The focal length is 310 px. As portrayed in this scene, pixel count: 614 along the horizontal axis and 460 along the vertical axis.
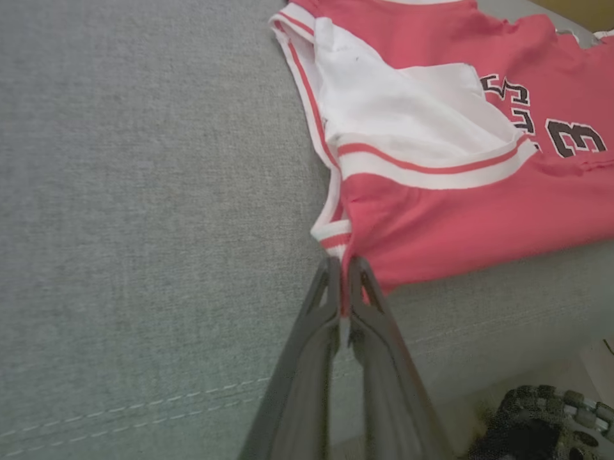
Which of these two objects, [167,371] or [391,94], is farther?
[391,94]

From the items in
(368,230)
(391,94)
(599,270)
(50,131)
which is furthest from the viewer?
(599,270)

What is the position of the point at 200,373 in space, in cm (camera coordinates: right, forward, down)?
(-4.0, 11.9, 5.4)

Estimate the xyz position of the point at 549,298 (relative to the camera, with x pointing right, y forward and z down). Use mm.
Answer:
(155, 178, 44)

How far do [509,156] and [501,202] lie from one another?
0.032m

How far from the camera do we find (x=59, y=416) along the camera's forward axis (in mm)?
106

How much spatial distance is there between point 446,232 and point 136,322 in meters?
0.132

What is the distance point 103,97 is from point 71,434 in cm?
13.4

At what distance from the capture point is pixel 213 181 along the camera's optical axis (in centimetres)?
14.4

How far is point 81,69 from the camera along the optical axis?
151 mm

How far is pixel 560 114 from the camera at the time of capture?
248 mm

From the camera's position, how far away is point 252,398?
0.401 ft

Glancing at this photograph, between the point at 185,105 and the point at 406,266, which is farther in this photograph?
the point at 185,105

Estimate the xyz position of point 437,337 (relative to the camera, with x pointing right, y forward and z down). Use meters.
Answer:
(0.067, 0.151, 0.055)

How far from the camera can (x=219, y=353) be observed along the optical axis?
0.122 meters

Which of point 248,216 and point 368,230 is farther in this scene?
point 248,216

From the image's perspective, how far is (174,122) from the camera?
0.493 ft

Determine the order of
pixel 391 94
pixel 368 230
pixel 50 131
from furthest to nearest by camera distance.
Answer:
pixel 391 94 > pixel 50 131 > pixel 368 230

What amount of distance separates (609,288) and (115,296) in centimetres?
30.4

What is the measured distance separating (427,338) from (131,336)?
0.425 ft

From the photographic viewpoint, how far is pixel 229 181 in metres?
0.146

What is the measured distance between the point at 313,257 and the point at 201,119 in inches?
3.29

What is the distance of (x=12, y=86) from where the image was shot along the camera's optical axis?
141mm
